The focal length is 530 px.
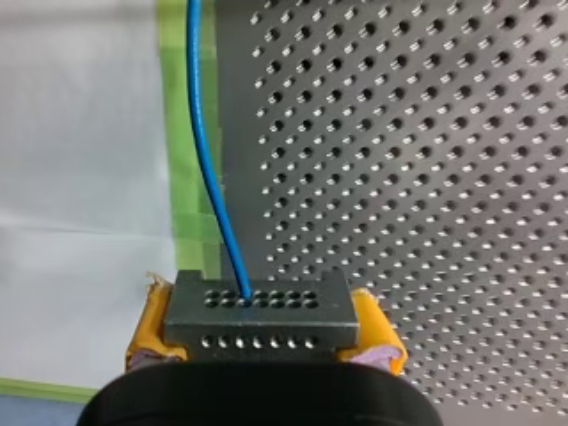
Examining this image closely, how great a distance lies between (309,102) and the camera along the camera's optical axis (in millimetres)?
364

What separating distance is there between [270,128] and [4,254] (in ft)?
0.96

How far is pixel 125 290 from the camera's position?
1.558 feet

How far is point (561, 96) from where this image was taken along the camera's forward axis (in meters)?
0.34

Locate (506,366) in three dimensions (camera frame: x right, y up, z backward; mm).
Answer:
(180, -125, -443)

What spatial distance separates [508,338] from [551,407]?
8.3 centimetres

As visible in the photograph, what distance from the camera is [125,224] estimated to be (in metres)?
0.44

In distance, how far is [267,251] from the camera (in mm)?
427

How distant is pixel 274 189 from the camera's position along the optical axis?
400 millimetres

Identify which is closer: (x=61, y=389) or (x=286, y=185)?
(x=286, y=185)

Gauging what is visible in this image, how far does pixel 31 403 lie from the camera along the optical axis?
23.33 inches

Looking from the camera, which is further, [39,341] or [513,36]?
[39,341]

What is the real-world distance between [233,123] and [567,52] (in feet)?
0.69

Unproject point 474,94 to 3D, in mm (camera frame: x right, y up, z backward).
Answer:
(119, 74, -346)

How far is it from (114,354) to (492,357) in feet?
1.13

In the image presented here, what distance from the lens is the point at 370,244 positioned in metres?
0.41

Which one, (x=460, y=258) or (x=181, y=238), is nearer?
(x=460, y=258)
